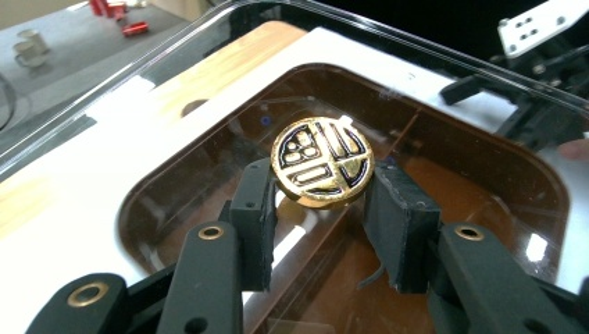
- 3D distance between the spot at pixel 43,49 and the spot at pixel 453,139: 206.1 cm
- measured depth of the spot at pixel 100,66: 152.3 cm
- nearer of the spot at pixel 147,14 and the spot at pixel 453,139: The spot at pixel 453,139
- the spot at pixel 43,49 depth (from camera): 158.7 cm
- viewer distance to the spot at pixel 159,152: 32.7 cm
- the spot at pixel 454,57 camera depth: 41.4 cm
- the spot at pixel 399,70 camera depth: 42.2 cm
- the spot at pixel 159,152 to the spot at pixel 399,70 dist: 33.2 cm
